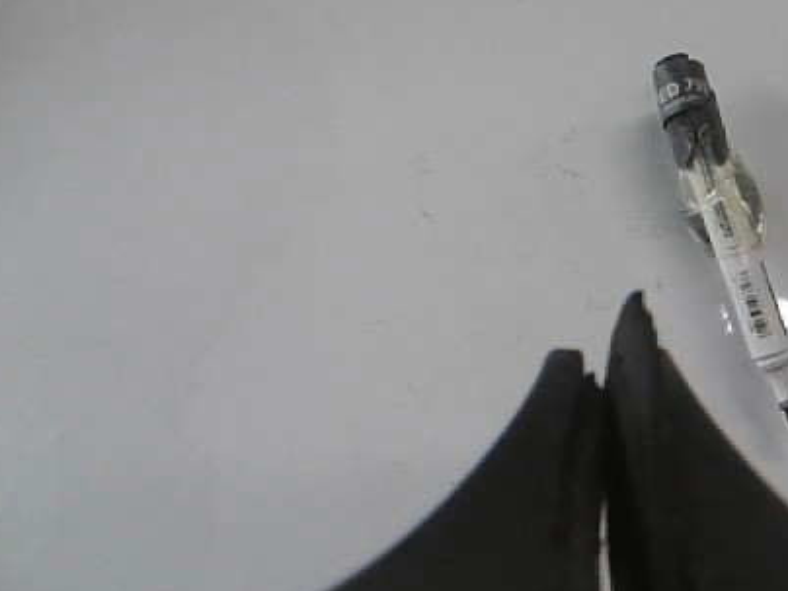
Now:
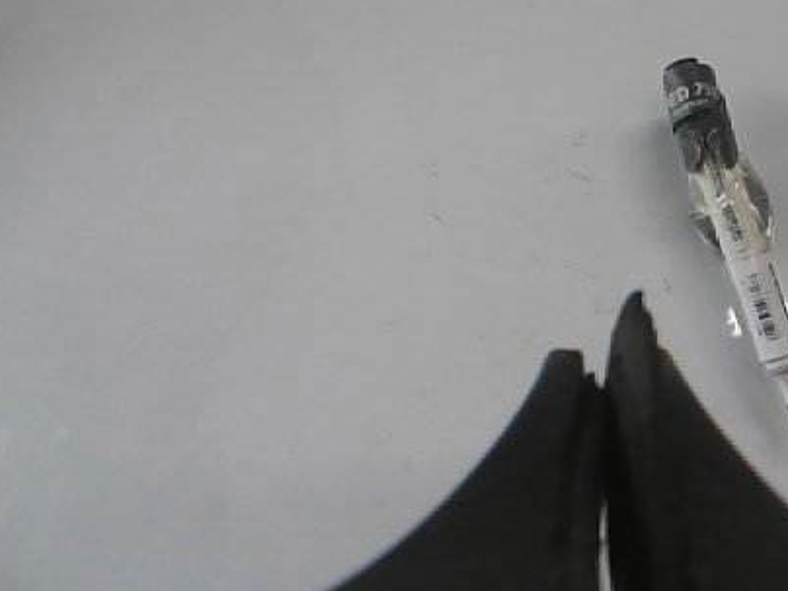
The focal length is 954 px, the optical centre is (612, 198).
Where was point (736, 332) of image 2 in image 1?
[728, 329]
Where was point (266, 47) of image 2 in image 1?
[255, 45]
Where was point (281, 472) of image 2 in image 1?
[272, 472]
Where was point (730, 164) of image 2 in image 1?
[721, 161]
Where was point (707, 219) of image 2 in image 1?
[697, 216]
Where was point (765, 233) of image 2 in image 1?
[756, 229]
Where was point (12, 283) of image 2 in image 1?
[1, 283]
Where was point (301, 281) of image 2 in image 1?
[291, 280]
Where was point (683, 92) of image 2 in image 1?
[673, 88]
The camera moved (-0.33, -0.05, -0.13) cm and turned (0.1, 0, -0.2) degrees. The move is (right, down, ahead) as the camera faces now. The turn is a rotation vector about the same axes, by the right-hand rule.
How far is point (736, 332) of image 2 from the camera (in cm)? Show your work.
Match in image 1: (728, 329)
Lens distortion: small
Corrected for the turn = (728, 329) rotated by (-0.1, 0, 0.2) degrees = (728, 331)
Shift in x = 728 − 736 = -8 px, too small to triangulate
Depth by eye ≈ 35.2 cm
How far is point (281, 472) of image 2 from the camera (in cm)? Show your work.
Match in image 1: (272, 472)
Lens distortion: small
Corrected for the turn = (272, 472) rotated by (-0.1, 0, 0.2) degrees = (271, 473)
Shift in x = 271 − 281 = -10 px
Pixels from centre = 271 − 612 = -341 px
Depth = (focal length × move right − pixels from centre × move ahead) ÷ shift = (954 × (-0.33) − (-341) × (-0.13)) ÷ (-10) = (-314.82 − 44.33) ÷ (-10) = -359.15 ÷ (-10) = 35.9 cm
